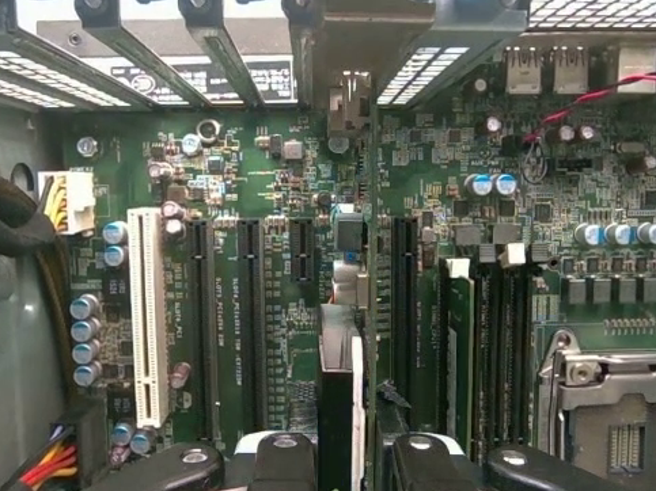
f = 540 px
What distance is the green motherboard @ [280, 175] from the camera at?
214 mm
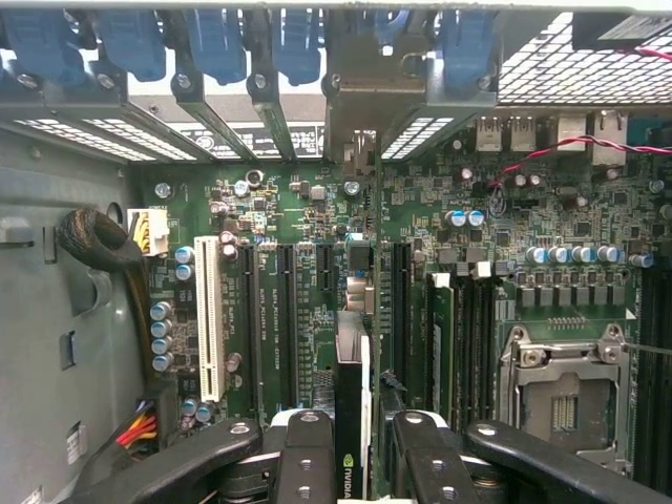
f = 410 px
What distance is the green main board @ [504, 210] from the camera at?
225 mm
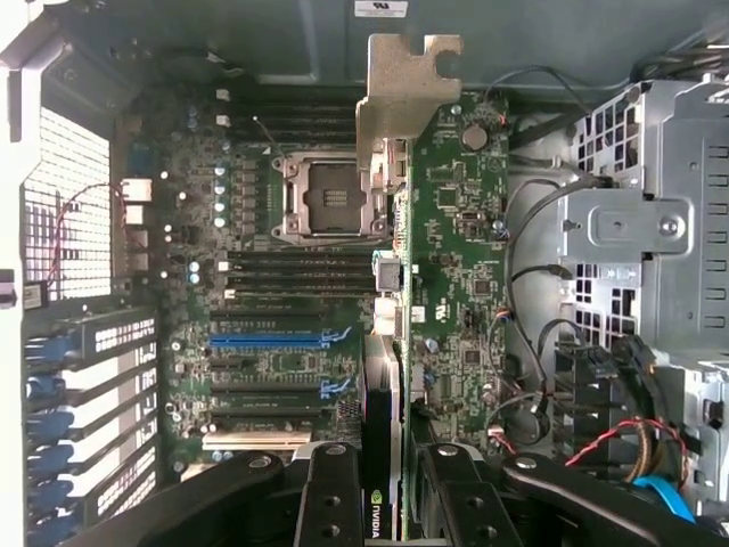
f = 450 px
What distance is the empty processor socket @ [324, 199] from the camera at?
364 mm
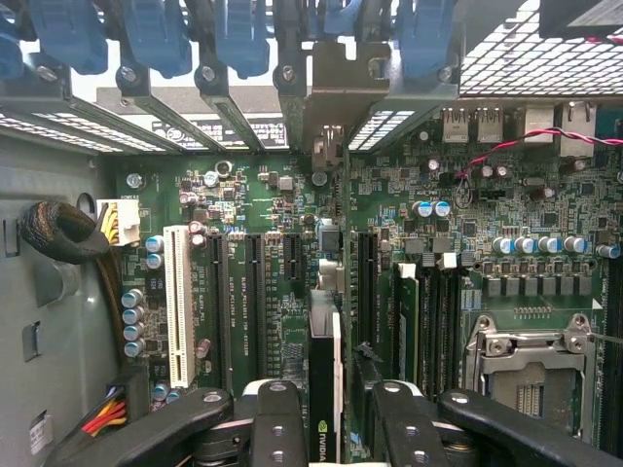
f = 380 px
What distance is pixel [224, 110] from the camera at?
116 mm
